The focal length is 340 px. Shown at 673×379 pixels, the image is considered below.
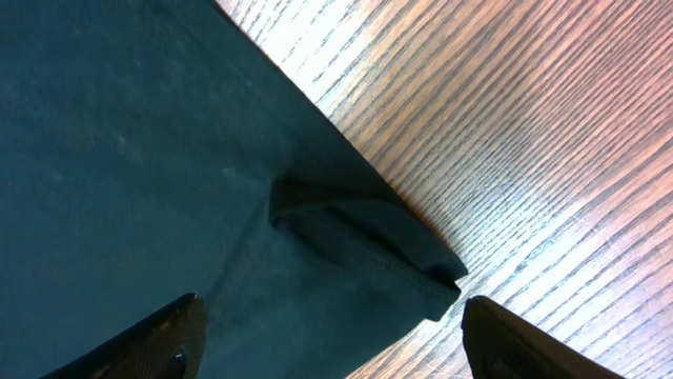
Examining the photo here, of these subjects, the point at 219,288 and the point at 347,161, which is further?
the point at 219,288

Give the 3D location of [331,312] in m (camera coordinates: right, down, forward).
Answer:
(-0.001, 0.075, 0.206)

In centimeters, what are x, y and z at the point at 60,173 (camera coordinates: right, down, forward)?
(-16.1, -0.9, 19.9)

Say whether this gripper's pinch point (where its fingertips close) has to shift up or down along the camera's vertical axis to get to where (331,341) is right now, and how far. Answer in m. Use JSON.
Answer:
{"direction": "down", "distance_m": 0.061}

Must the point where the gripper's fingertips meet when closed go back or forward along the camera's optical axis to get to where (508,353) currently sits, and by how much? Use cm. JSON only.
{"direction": "back", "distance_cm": 2.3}

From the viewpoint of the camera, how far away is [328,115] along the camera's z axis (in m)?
0.172

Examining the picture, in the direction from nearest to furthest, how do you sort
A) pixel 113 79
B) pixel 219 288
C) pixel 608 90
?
pixel 608 90, pixel 113 79, pixel 219 288

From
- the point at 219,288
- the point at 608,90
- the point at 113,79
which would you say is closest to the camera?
the point at 608,90

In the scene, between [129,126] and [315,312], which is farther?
[315,312]

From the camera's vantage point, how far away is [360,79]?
0.543 feet

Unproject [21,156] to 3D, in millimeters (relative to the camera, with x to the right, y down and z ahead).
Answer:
(-184, -19, 199)

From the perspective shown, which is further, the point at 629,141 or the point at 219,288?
the point at 219,288

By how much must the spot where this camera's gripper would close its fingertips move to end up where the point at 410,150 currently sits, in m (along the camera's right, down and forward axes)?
(0.039, -0.054, 0.078)

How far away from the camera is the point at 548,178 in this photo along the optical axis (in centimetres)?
17.0

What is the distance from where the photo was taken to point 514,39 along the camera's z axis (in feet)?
0.502

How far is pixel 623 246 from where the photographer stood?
0.176m

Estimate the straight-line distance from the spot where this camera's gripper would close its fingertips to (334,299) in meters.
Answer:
0.113

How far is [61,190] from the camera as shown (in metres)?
0.203

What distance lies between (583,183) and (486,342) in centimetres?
13.0

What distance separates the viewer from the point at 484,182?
0.174 meters

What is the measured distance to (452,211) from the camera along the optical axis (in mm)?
180

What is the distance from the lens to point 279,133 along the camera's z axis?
17.8 centimetres

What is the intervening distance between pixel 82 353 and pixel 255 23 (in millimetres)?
255

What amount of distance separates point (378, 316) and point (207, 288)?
0.349ft

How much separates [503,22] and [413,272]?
12.8 centimetres

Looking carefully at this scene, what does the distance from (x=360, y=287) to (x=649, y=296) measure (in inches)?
6.12
